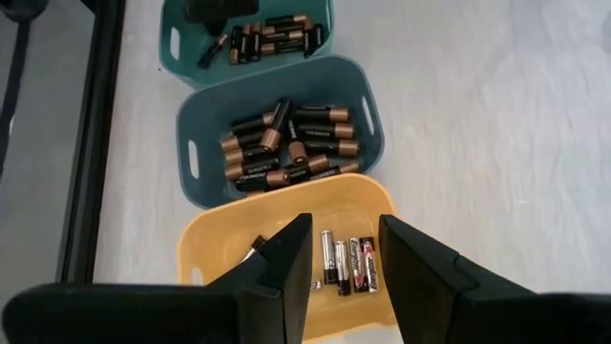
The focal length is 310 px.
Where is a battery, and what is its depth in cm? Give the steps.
Position in the image: (329, 266)
Endpoints: (327, 230), (331, 283)
Apparent size = sqrt((331 - 327)^2 + (283 - 230)^2) = 53 px
Real size: about 4.2 cm
Distance from the camera = focal length * real size / apparent size = 310 * 4.2 / 53 = 24.6 cm
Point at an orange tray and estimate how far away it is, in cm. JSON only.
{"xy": [347, 201], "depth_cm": 25.6}
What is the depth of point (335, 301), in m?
0.24
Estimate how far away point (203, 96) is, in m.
0.25
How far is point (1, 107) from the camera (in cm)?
133.8
